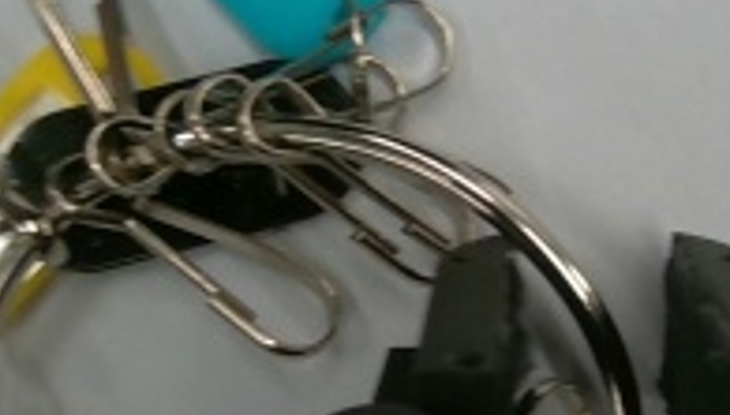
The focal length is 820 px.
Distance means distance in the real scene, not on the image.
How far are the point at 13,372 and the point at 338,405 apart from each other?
45mm

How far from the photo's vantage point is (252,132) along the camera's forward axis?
9.9 centimetres

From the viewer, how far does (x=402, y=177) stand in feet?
0.354

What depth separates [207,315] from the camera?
0.383 ft

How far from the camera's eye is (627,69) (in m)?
0.109

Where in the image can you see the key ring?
(555, 372)

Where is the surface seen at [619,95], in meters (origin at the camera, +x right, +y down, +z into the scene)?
(0.035, -0.016, 0.109)

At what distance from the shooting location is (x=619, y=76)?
0.109 meters

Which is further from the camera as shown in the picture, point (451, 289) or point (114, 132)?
point (114, 132)

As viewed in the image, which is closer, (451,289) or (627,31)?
(451,289)

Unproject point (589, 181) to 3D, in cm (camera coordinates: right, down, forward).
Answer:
(3.1, -0.4, 10.9)

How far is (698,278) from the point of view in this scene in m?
0.079

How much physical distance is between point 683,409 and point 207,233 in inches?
2.43

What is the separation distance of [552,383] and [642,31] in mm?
50

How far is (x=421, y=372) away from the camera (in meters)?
0.069

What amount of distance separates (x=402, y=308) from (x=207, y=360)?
0.028 meters

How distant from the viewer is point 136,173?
105 mm
